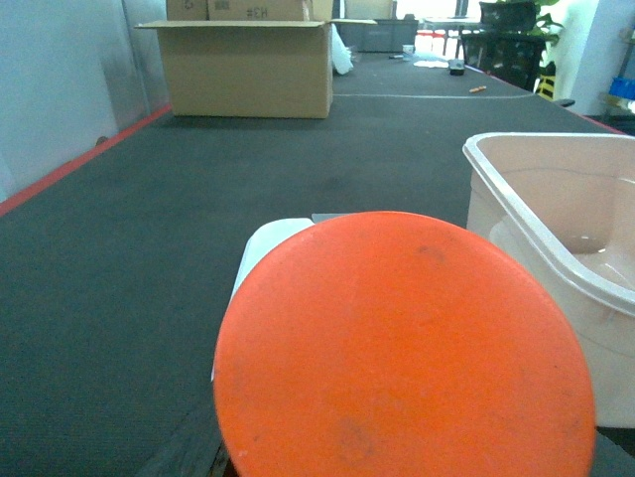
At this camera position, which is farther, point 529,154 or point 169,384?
point 529,154

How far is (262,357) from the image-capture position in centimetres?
7.1

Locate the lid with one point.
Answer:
(263, 243)

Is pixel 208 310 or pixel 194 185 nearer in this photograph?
pixel 208 310

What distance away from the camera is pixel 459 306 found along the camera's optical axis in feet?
0.233

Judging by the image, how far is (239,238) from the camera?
575 mm

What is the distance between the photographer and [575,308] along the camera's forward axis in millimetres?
256

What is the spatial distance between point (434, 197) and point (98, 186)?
2.010 ft

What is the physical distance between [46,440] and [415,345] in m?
0.362

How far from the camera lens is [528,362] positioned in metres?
0.068

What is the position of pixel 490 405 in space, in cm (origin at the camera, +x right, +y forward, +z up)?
(2.7, 6.5, -2.6)

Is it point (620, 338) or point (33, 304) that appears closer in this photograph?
point (620, 338)

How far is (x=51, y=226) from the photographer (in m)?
0.606

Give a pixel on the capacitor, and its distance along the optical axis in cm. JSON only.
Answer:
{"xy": [402, 348], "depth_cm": 6.9}

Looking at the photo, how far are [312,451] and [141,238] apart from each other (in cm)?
57.9

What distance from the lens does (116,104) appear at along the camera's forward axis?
1.078m

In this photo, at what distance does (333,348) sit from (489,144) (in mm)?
468

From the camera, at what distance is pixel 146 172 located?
2.631 feet

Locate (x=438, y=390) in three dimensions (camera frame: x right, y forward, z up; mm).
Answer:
(18, 66, -24)
